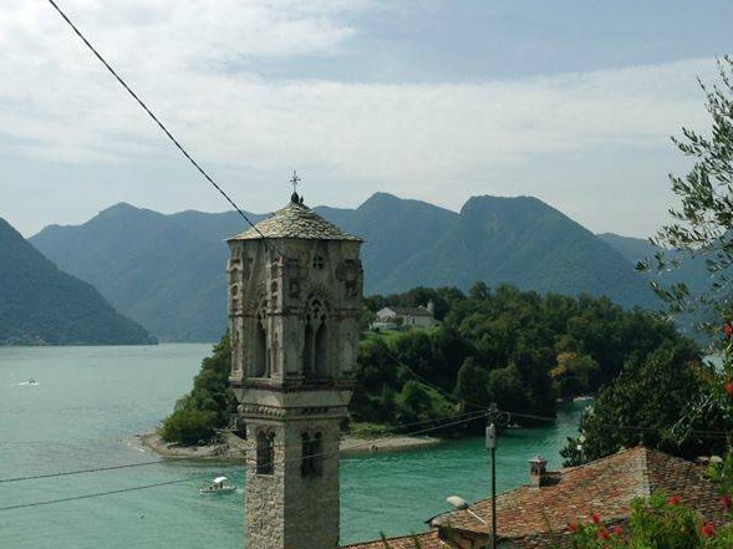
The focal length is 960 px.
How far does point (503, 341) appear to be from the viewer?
74.6 metres

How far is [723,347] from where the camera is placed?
7.56 metres

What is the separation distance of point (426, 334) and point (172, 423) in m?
20.3

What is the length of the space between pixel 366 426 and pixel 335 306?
161ft

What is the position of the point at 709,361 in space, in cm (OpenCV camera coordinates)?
(338, 86, 917)

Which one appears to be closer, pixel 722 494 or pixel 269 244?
pixel 722 494

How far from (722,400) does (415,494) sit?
37704mm

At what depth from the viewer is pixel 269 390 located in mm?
14601

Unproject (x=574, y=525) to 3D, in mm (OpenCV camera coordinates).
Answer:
(1796, 2175, 8070)

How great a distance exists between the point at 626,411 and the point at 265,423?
859 inches

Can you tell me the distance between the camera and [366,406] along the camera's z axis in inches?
2596

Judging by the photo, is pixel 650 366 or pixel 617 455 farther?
pixel 650 366

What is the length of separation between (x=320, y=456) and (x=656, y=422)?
20.8 m

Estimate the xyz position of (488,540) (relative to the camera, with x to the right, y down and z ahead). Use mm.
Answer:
(2181, 4772, 16802)

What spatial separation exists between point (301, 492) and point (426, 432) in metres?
50.0

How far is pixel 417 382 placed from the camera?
224ft

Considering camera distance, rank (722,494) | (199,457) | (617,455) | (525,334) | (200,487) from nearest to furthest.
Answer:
(722,494) → (617,455) → (200,487) → (199,457) → (525,334)

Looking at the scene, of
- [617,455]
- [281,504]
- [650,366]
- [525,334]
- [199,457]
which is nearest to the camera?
[281,504]

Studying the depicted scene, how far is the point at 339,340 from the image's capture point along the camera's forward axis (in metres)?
15.1

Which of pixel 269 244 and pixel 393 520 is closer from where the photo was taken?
pixel 269 244

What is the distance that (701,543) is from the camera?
22.2 ft

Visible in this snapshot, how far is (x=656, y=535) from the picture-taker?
726cm

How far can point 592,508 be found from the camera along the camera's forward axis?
19740 millimetres
